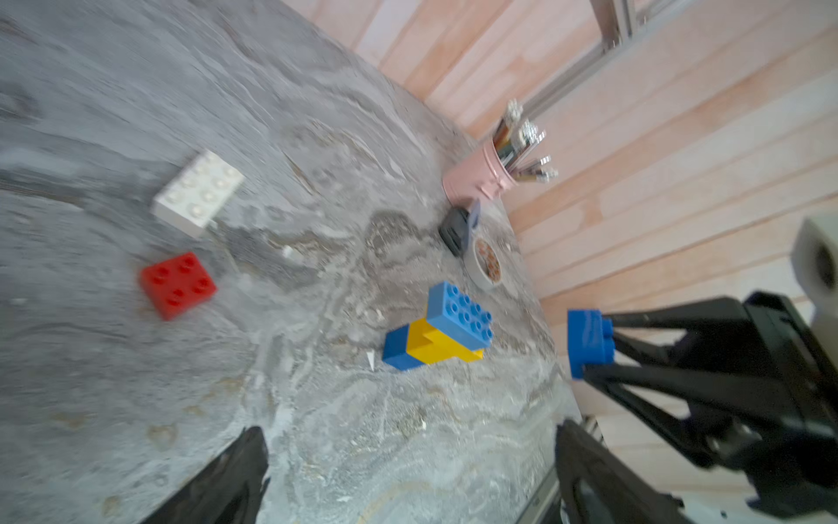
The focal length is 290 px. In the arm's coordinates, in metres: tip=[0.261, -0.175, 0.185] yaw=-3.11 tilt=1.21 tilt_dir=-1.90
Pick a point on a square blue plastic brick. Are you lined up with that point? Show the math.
Square blue plastic brick: at (592, 348)
Going straight down, the gripper lands at: (238, 460)
Offset right in the image: about 0.123 m
Offset up in the image: about 0.049 m
Image right, in the arm's axes = (cos(yaw), sin(yaw)) = (cos(-3.11), sin(-3.11)) = (-1.000, -0.032)
Image up, in the arm's axes = (-sin(yaw), cos(yaw)) = (0.032, -1.000)
Move = offset right * image right + offset up * image up = 0.123 * (-1.000, -0.032) + 0.049 * (0.032, -1.000) = (-0.121, -0.053) m
New position = tip + move = (0.261, -0.175) + (-0.121, -0.053) = (0.140, -0.228) m
Distance to move = sqrt((-0.121)^2 + (-0.053)^2) = 0.132 m
Lined up (within 0.02 m)? 0.132 >= 0.02, so no
